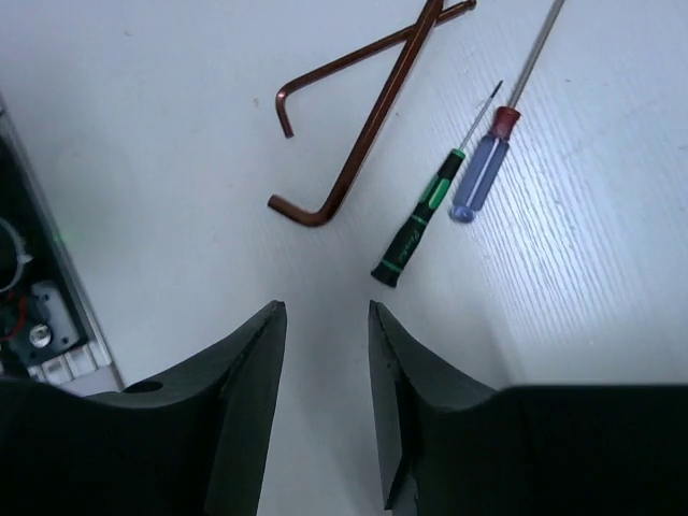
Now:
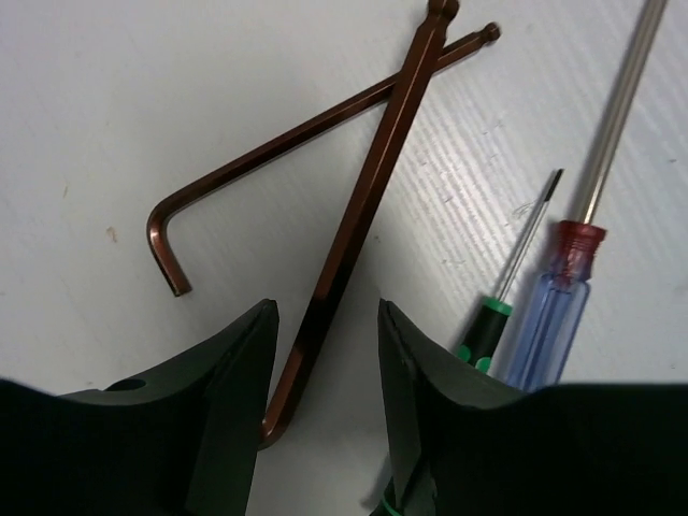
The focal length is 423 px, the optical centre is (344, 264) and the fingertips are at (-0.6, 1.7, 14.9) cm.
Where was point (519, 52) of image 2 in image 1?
[489, 13]
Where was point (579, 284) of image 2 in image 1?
[503, 142]
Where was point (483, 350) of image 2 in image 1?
[446, 176]
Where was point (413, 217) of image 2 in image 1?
[418, 104]
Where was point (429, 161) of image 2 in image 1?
[431, 73]
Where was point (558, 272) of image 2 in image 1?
[493, 135]
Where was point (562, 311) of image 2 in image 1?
[493, 156]
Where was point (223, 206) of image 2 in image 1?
[319, 90]
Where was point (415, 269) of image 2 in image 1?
[416, 133]
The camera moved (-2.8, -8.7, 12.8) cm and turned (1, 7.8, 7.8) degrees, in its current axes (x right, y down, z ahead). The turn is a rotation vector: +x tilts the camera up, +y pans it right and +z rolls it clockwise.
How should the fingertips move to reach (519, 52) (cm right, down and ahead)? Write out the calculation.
Same point in image 1: (489, 13)
Lens distortion: small
With the camera's turn undone = (489, 13) rotated by (-1, -7.8, -7.8) degrees = (393, 18)
Disparity in x = 393 - 519 = -126 px
Pixels from centre = 393 - 344 = 49 px
Depth = (focal length * move right - pixels from centre * move ahead) / disparity = (423 * (-2.8) - 49 * 12.8) / (-126) = (-1184.4 - 627.2) / (-126) = -1811.6 / (-126) = 14.4 cm
Right of the camera ≈ 6.1 cm
Down from the camera ≈ -7.3 cm
From the fingertips = (right, down, depth) - fingertips = (6.1, -7.3, 14.4) - (-0.6, 1.7, 14.9) = (6.7, -9.0, -0.5) cm
Would closing now pinch that exact spot? no
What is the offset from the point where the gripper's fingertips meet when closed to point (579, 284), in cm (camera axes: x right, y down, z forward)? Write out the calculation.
Same point in image 1: (503, 142)
Lens distortion: small
With the camera's turn undone = (503, 142) rotated by (-1, -7.8, -7.8) degrees = (423, 139)
Disparity in x = 423 - 579 = -156 px
Pixels from centre = 423 - 344 = 79 px
Depth = (focal length * move right - pixels from centre * move ahead) / disparity = (423 * (-2.8) - 79 * 12.8) / (-156) = (-1184.4 - 1011.2) / (-156) = -2195.6 / (-156) = 14.1 cm
Right of the camera = (x - centre x) * depth / focal length = (579 - 344) * 14.1 / 423 = 7.8 cm
Down from the camera = (y - centre y) * depth / focal length = (284 - 264) * 14.1 / 423 = 0.7 cm
From the fingertips = (right, down, depth) - fingertips = (7.8, 0.7, 14.1) - (-0.6, 1.7, 14.9) = (8.4, -1.0, -0.8) cm
Would closing now pinch that exact spot? no
